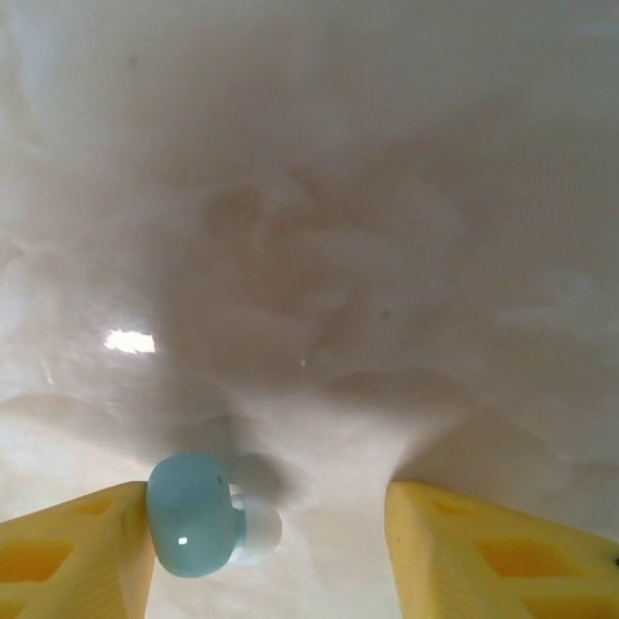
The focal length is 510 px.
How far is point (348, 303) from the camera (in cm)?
7.5
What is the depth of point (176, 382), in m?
0.090
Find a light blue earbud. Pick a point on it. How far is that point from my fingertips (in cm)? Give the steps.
Where the fingertips would meet: at (274, 506), depth ≈ 9.3 cm
Light blue earbud: at (200, 531), depth ≈ 8.5 cm
Forward = object depth - fingertip depth = 8.5 - 9.3 = -0.8 cm
Right of the fingertips ≈ -1.3 cm
Down from the fingertips ≈ 0.1 cm
Total distance = √(forward² + right² + down²) = √((-0.8)² + (-1.3)² + 0.1²) = 1.5 cm
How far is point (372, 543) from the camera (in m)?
0.097
